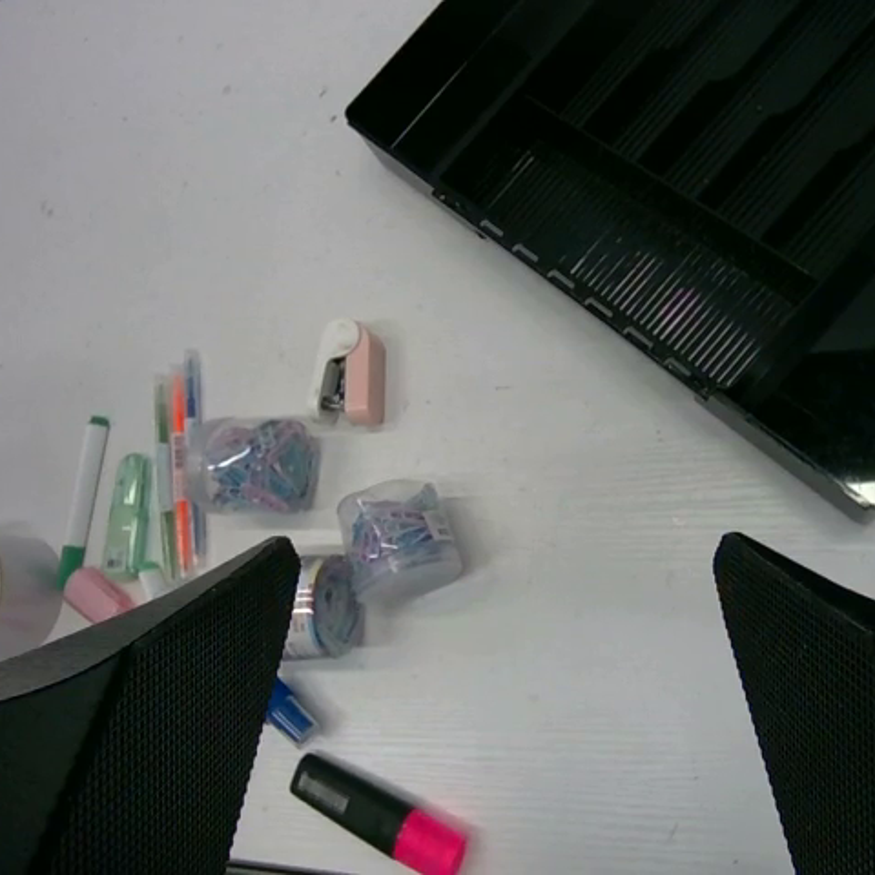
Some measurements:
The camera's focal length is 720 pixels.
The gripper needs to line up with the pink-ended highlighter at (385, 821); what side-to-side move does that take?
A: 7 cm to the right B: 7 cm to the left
B
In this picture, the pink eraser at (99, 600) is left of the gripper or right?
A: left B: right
A
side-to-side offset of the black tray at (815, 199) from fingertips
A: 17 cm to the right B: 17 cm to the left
A
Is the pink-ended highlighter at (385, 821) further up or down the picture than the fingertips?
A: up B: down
B
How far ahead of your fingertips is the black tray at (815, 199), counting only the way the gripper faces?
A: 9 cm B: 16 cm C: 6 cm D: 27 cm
D
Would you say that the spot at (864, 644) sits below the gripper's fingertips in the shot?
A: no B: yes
B
